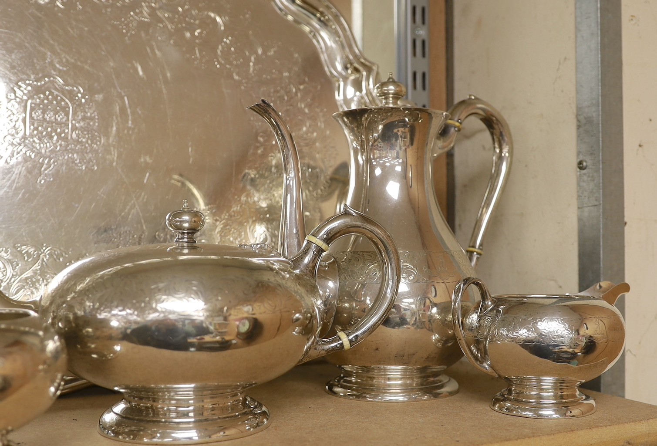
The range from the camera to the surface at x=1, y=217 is 785mm.
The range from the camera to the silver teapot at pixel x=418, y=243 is 755mm.
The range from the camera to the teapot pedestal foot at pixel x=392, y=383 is 749mm.
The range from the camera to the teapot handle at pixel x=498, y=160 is 849mm.
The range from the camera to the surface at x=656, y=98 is 855mm.
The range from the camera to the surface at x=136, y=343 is 621mm.
